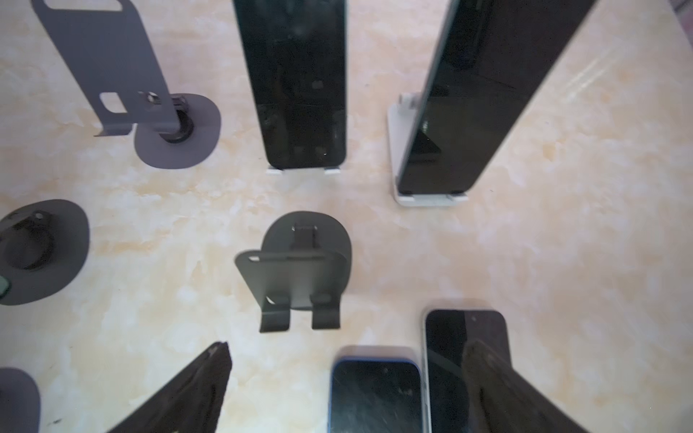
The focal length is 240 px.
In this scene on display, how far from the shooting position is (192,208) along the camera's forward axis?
0.23 m

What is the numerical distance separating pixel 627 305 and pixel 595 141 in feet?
0.54

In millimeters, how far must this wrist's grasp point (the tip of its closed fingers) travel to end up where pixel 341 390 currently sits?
115

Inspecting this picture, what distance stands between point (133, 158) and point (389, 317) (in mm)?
280

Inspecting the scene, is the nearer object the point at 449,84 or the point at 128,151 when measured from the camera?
the point at 449,84

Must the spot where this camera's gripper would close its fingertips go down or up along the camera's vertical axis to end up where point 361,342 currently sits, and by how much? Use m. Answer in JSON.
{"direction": "down", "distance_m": 0.047}

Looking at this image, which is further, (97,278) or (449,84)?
(97,278)

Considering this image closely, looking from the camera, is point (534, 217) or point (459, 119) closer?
point (459, 119)

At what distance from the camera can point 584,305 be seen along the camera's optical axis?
222 millimetres

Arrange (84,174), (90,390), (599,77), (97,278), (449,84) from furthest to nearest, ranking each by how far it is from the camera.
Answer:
(599,77) > (84,174) > (97,278) > (90,390) > (449,84)

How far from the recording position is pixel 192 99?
258mm

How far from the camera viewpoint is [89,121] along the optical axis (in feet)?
0.80

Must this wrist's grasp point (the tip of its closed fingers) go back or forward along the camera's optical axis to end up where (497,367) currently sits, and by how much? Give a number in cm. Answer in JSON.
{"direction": "back", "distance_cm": 1.9}

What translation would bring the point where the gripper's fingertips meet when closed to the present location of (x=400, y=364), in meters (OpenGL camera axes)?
(0.044, -0.058, -0.096)

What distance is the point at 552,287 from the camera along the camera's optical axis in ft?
0.74

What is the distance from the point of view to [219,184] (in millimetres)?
234

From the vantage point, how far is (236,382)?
19.0cm

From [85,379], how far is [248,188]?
0.602 ft

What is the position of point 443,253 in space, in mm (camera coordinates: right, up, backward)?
(93, -31, -228)

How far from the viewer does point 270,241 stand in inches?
8.68

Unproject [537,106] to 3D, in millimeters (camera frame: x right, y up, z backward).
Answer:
(226, 120, -282)

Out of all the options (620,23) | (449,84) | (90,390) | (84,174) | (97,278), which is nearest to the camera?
(449,84)

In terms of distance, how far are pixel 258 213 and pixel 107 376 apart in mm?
161

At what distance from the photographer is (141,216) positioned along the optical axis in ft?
0.73

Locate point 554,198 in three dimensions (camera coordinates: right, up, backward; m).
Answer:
(0.218, 0.019, -0.250)

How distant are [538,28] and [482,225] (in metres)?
0.15

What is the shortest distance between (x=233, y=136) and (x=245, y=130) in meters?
0.01
